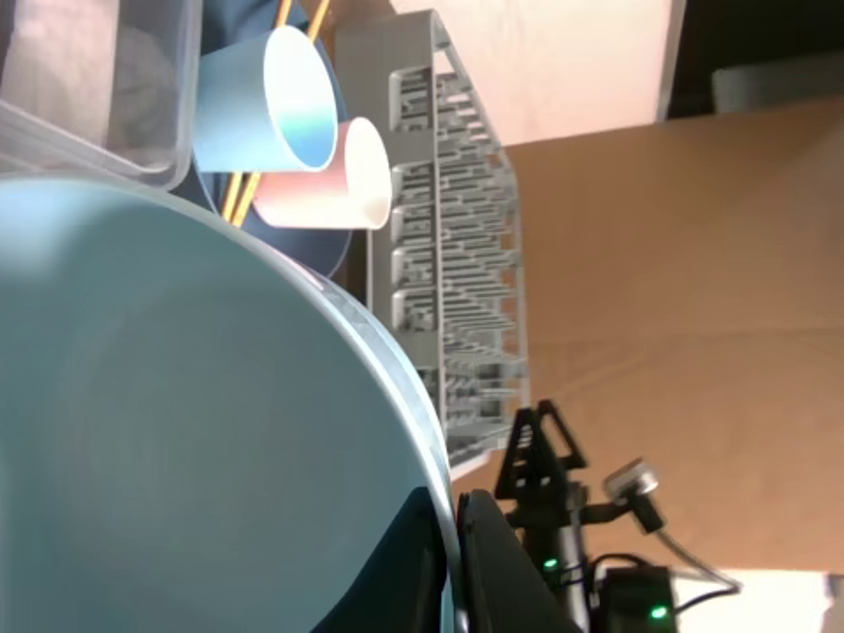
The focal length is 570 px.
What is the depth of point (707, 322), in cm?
103.6
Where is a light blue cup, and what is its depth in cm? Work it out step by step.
Position in the image: (266, 122)
Opposite edges: (265, 34), (265, 171)
Size in pixels = 171 - 34 = 137 px
True size: about 6.8 cm
Depth = focal length * true size / size in pixels = 570 * 6.8 / 137 = 28.3 cm
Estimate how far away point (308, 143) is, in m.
0.34
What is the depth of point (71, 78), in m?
0.22
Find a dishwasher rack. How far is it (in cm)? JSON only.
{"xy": [458, 331], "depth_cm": 85.7}
